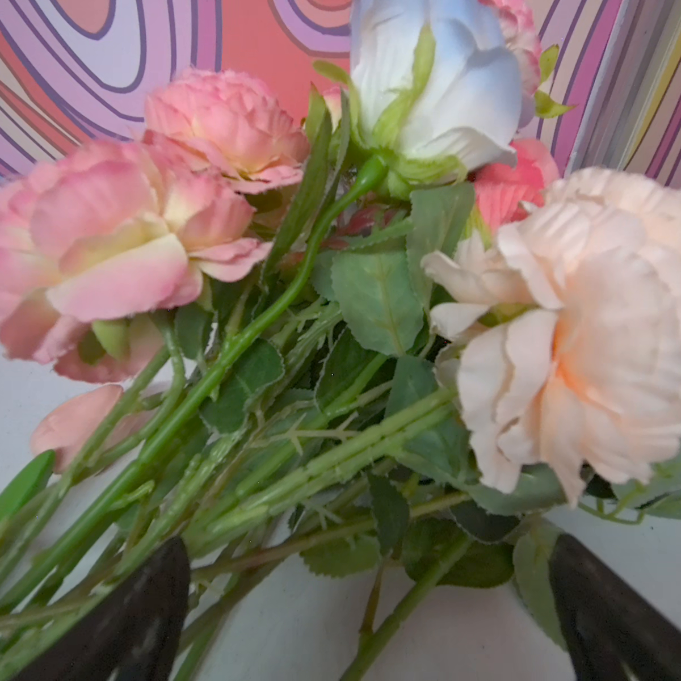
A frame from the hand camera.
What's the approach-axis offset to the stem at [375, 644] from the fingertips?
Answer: 5 mm
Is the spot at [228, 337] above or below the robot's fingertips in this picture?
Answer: above
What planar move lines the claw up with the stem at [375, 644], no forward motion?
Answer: 5 mm right, 47 mm down
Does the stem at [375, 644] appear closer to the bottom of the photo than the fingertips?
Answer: yes
